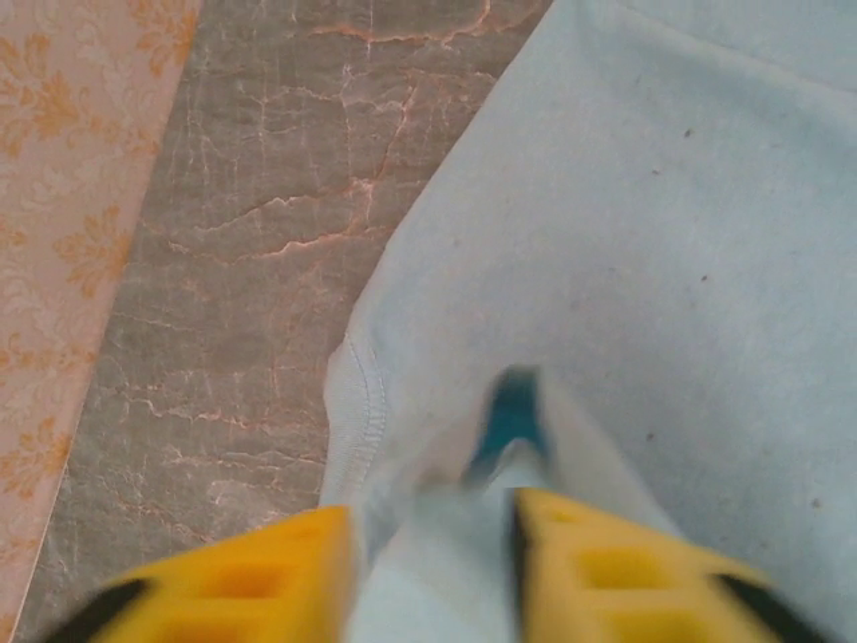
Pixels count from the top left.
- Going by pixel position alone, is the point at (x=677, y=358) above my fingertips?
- Yes.
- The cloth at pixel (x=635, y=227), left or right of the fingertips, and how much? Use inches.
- The arm's lateral step to align the jaws with the cloth at pixel (x=635, y=227) is 2.8 inches right.
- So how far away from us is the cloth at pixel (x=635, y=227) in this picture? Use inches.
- The cloth at pixel (x=635, y=227) lies at roughly 7.2 inches from the camera.
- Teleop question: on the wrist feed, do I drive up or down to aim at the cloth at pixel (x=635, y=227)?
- For the jaws to point directly at the cloth at pixel (x=635, y=227), the camera frame direction is up.
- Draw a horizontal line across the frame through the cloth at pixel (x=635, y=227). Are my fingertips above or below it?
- The fingertips appear below the cloth at pixel (x=635, y=227) in the frame.
